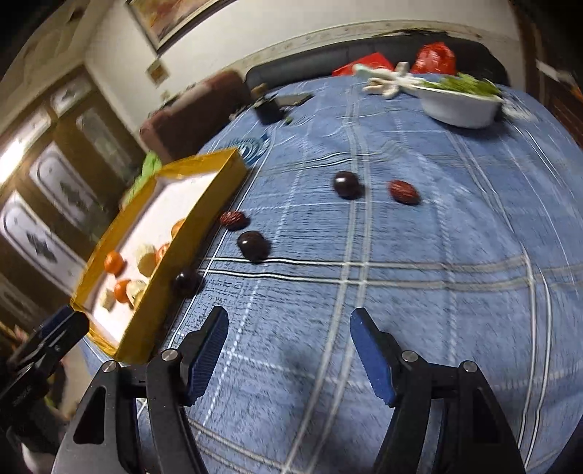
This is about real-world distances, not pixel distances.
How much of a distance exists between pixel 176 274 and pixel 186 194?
0.19m

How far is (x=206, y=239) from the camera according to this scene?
255 millimetres

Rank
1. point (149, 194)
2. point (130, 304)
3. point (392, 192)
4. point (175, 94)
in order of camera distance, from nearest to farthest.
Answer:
1. point (392, 192)
2. point (130, 304)
3. point (149, 194)
4. point (175, 94)

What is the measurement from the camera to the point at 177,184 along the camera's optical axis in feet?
1.27

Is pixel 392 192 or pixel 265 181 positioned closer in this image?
pixel 392 192

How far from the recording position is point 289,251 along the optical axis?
0.20m

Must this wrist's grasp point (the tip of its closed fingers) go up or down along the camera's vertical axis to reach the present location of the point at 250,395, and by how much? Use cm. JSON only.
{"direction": "down", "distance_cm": 6.4}

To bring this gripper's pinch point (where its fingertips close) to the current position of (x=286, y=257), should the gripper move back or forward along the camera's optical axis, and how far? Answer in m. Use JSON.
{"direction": "forward", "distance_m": 0.065}

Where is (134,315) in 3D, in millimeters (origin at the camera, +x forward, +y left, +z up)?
(166, 143, -59)

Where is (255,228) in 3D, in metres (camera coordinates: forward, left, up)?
(0.234, 0.034, 0.025)

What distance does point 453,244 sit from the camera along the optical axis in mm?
140

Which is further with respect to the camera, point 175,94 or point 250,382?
point 175,94

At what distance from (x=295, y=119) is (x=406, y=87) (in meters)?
0.24

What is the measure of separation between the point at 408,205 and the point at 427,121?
0.18 m

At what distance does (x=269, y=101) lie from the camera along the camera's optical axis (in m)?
0.40

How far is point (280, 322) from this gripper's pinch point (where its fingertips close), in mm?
35

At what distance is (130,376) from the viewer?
55 mm

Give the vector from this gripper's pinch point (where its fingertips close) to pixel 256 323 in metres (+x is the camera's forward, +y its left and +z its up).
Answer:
(0.037, 0.025, -0.019)

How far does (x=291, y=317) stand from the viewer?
160mm

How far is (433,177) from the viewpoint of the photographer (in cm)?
17.1

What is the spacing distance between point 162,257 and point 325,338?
169 mm

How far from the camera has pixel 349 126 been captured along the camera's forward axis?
0.27 meters

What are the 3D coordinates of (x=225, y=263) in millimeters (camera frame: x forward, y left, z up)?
(219, 63, -12)

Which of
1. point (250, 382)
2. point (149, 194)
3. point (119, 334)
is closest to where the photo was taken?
point (250, 382)

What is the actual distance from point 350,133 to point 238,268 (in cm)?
23.0

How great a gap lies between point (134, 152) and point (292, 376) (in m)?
3.52

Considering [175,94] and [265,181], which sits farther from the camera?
[175,94]
